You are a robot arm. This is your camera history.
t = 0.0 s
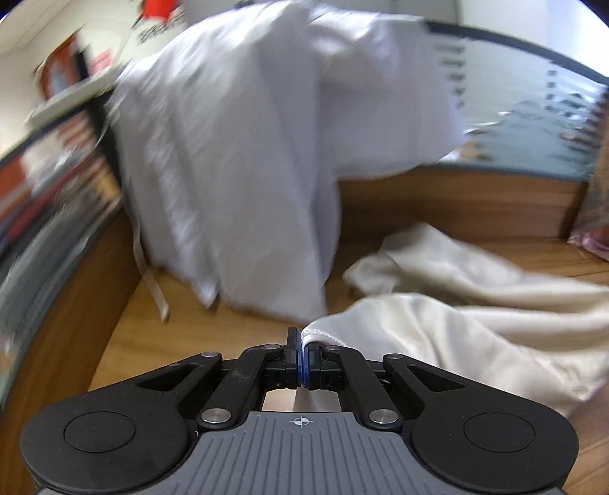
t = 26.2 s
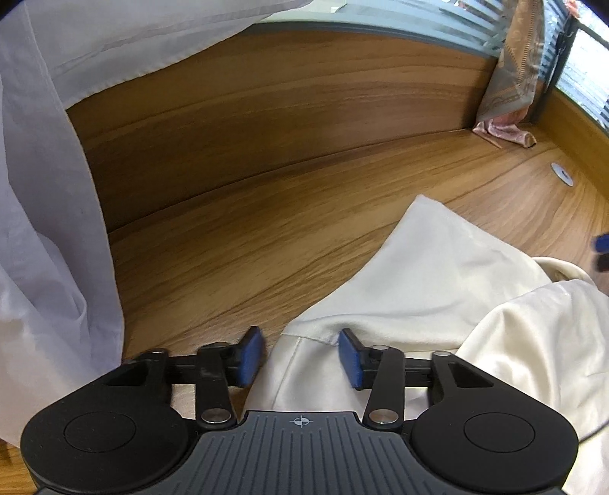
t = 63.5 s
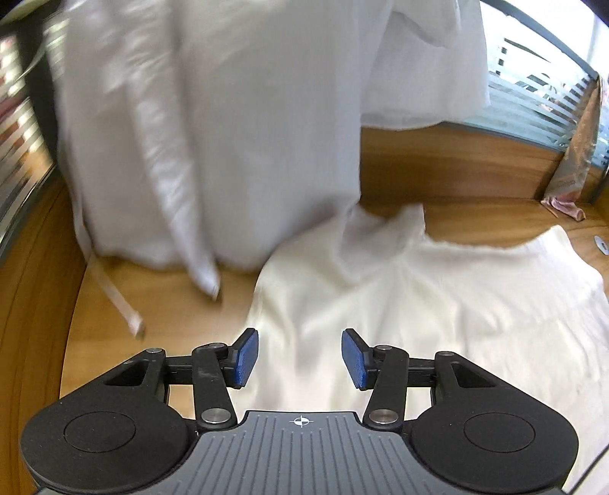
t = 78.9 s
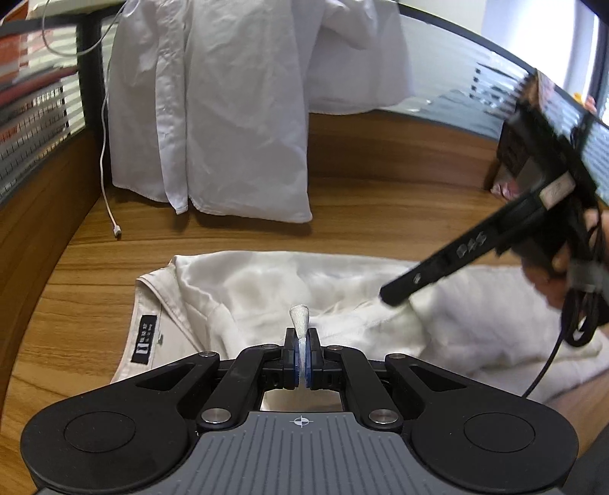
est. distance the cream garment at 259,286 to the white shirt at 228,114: 21.0 cm.
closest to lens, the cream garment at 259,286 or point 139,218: The cream garment at 259,286.
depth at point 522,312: 30.2 cm.
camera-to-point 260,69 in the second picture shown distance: 17.0 cm.
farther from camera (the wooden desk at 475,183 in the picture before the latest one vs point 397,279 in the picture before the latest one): The wooden desk at 475,183 in the picture before the latest one.
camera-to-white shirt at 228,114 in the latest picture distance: 30.2 cm.
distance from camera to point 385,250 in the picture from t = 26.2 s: 20.4 cm.
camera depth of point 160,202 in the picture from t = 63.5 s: 21.9 cm.
